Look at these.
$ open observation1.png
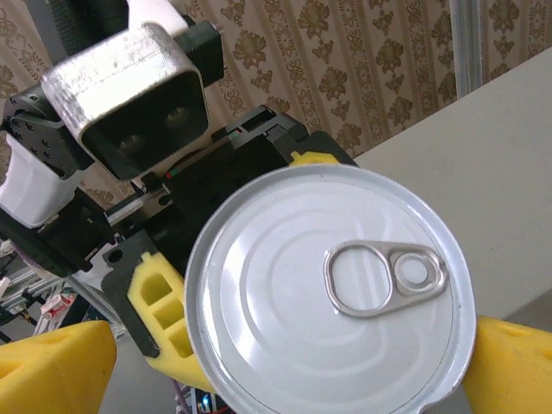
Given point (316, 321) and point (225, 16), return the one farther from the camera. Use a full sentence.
Seen from the camera, of point (316, 321) and point (225, 16) the further one is point (225, 16).
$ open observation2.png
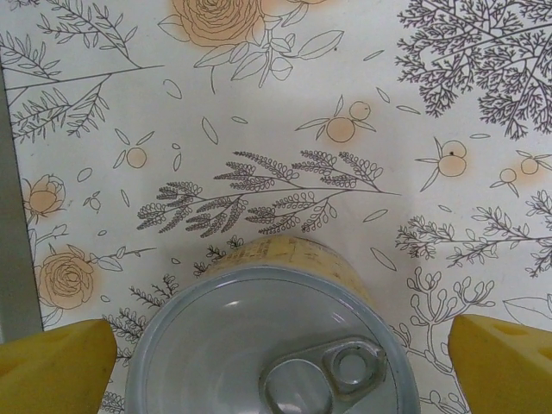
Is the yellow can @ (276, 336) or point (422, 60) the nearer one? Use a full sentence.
Between the yellow can @ (276, 336) and point (422, 60), the one closer to the camera is the yellow can @ (276, 336).
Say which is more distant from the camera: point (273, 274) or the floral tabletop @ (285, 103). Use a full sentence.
When point (273, 274) and the floral tabletop @ (285, 103) are compared by camera distance, the farther is the floral tabletop @ (285, 103).
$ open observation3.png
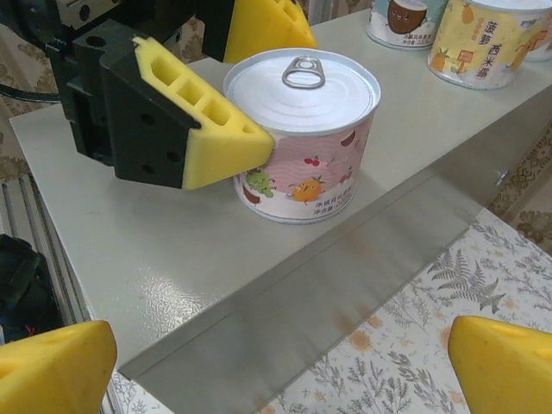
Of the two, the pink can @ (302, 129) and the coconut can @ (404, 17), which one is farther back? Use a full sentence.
Given the pink can @ (302, 129) and the coconut can @ (404, 17), the farther one from the lens is the coconut can.
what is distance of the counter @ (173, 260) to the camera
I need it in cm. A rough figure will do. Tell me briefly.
The z-distance from the camera to the counter @ (173, 260) is 17cm.
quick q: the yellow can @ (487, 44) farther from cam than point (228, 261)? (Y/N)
Y
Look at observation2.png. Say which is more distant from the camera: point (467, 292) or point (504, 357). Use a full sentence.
When point (467, 292) and point (504, 357) are compared by camera distance, the farther is point (467, 292).
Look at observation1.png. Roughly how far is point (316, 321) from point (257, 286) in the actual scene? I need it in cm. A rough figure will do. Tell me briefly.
The 3D distance between point (316, 321) and point (257, 286) comes to 2cm.
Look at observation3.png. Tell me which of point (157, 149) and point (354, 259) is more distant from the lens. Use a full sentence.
Of point (157, 149) and point (354, 259), the more distant from the viewpoint is point (354, 259).
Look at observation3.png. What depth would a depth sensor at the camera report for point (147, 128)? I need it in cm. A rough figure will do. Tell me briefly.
Along the camera's viewing axis, point (147, 128) is 12cm out.
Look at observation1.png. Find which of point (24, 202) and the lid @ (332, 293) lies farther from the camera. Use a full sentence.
Of point (24, 202) and the lid @ (332, 293), the one sitting further away is point (24, 202).
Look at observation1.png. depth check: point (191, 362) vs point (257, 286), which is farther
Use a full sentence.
Of the pair point (191, 362) and point (257, 286), the one farther out is point (191, 362).
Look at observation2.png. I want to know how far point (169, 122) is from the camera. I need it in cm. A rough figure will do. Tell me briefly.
The distance between the lens and point (169, 122) is 15cm.
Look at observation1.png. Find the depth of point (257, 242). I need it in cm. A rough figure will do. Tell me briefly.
The camera depth at point (257, 242) is 9cm.
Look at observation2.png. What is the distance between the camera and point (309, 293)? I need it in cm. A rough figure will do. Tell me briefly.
Looking through the camera, point (309, 293) is about 8cm away.
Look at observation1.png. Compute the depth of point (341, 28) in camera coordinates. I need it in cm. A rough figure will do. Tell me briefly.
Point (341, 28) lies at roughly 68cm from the camera.
